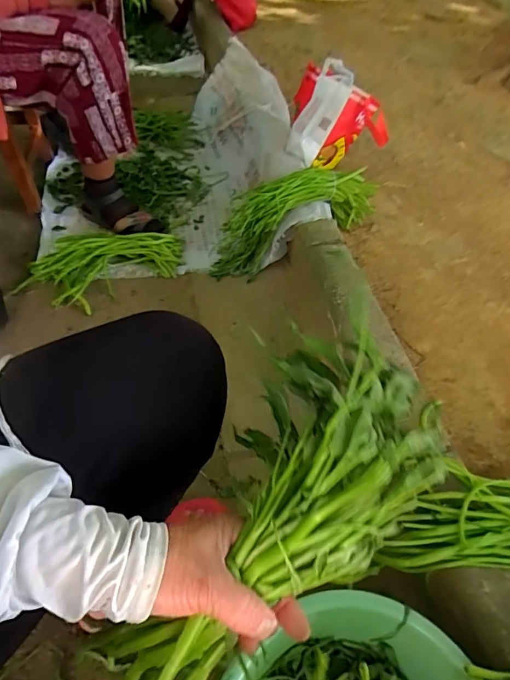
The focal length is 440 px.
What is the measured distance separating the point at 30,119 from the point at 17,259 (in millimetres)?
413

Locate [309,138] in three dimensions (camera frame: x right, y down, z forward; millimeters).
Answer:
(140, -519, 1131)

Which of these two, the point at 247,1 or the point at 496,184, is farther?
the point at 247,1

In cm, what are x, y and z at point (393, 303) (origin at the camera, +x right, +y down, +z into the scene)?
(30.6, -8.0, 96.8)

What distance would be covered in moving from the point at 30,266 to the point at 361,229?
2.590 feet

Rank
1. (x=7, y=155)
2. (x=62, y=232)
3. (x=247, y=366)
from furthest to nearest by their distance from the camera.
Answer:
(x=62, y=232) → (x=7, y=155) → (x=247, y=366)

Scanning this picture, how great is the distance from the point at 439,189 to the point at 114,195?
2.993 ft

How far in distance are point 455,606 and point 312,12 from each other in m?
2.332

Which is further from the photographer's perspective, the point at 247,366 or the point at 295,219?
the point at 295,219

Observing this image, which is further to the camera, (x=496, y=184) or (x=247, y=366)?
(x=496, y=184)

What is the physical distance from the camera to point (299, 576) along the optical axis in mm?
291

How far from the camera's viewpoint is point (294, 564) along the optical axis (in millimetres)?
285

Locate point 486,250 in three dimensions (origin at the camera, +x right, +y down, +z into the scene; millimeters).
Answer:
(595, -230, 1126)

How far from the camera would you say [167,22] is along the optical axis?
200.4cm

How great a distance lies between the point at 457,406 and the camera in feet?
2.669

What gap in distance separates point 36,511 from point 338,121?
1121 millimetres

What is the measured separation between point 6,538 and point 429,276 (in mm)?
998

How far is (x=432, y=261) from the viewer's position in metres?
1.070

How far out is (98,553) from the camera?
262 millimetres

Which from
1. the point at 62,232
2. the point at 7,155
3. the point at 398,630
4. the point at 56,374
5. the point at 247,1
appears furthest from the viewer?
the point at 247,1

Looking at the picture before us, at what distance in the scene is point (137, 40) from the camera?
1767 millimetres

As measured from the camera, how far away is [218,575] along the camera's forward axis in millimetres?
275

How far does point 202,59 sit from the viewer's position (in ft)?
5.889
